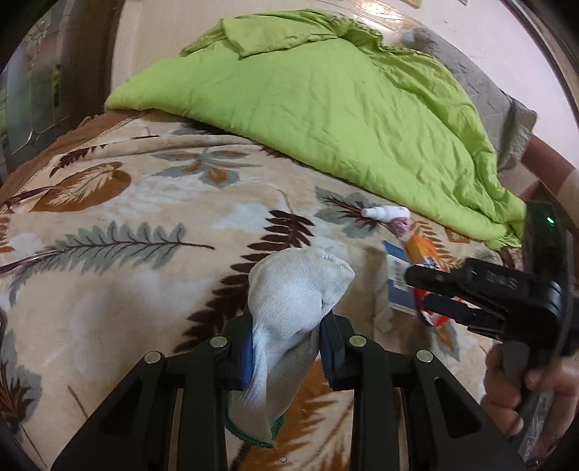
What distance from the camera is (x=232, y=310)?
16.8 cm

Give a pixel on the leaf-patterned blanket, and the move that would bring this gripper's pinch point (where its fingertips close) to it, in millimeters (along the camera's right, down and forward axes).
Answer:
(145, 225), offset (-149, -52, 67)

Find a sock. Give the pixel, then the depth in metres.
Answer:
(290, 308), 0.088 metres

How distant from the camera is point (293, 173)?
0.368 meters

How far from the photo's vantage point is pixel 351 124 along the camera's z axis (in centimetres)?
39.6

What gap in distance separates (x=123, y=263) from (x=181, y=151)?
0.232 meters

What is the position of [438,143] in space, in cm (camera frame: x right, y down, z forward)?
(40.6, -26.5, 46.1)

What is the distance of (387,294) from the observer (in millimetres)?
197

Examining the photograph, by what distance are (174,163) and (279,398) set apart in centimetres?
32.9

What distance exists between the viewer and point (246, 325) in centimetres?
8.8

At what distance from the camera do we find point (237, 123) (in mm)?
365

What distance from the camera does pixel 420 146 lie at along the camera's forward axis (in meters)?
0.449

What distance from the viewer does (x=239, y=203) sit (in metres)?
0.244

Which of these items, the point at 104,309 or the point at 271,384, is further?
the point at 104,309

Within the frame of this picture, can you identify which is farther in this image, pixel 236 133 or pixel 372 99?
pixel 372 99

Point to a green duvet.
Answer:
(308, 98)

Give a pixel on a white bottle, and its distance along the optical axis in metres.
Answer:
(385, 213), 0.339 metres

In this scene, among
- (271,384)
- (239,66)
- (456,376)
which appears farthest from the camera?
(239,66)

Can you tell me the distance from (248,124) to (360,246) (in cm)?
29.3

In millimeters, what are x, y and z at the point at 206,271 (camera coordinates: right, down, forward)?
(-71, 26, 182)

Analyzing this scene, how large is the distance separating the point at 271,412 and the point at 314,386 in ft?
0.244
